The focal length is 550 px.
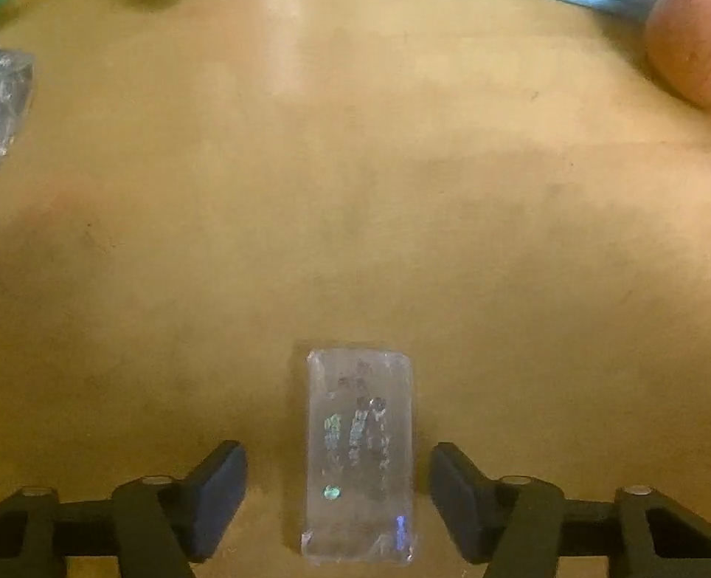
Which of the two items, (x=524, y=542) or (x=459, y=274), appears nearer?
(x=524, y=542)

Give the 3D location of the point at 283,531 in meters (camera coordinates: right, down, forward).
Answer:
(-0.022, 0.073, 0.154)

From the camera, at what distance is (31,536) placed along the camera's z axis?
0.072 metres

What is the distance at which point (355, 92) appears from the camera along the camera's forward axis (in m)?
0.235

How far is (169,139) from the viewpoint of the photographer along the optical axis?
0.720ft

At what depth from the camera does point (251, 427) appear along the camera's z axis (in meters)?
0.169

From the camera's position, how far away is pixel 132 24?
0.257 meters

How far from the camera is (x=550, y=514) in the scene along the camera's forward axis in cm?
8.6

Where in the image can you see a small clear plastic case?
(357,458)

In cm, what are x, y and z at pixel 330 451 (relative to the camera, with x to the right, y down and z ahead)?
(-0.8, 4.9, 16.2)

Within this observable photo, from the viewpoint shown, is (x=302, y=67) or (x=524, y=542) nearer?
(x=524, y=542)

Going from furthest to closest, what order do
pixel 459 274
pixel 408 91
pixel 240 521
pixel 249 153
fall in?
pixel 408 91 > pixel 249 153 > pixel 459 274 > pixel 240 521

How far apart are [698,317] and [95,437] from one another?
235 millimetres

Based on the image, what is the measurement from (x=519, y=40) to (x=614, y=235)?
0.401 ft

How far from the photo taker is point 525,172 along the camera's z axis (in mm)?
220

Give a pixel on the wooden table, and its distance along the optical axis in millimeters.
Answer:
[344, 205], 207 millimeters

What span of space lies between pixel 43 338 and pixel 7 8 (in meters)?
0.250

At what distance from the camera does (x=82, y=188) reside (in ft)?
0.678

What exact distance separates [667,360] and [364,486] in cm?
12.6
